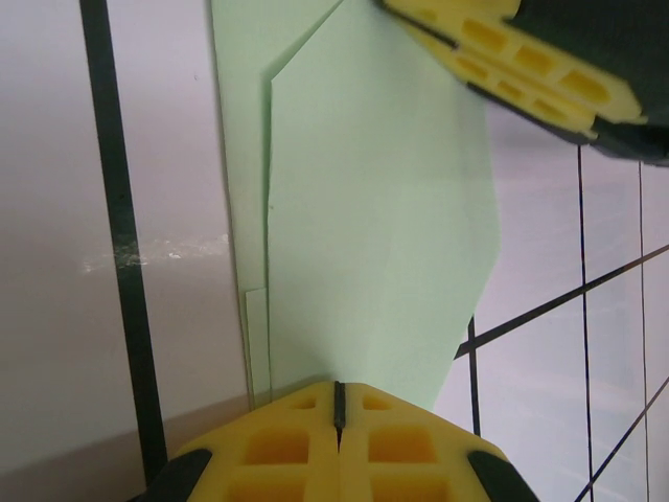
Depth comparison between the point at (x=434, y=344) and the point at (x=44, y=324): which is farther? Measured from the camera, the farther of the point at (x=434, y=344) and the point at (x=44, y=324) is the point at (x=434, y=344).
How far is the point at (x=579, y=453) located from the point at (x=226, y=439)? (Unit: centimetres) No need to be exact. The distance from the point at (x=579, y=453) to the point at (x=226, y=439) is 20 centimeters.
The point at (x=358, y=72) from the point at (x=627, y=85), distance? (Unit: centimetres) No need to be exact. distance from the point at (x=358, y=72) to the point at (x=627, y=85) is roughly 6 centimeters
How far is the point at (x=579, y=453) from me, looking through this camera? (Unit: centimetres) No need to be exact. The distance between the camera and the point at (x=579, y=453) comes out to 20 centimeters.
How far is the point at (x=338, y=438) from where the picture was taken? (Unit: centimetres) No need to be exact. The camera is separated from the point at (x=338, y=438) by 7 centimeters.
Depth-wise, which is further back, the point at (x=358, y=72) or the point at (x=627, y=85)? Comparing the point at (x=358, y=72) with the point at (x=627, y=85), the object at greater depth is the point at (x=358, y=72).
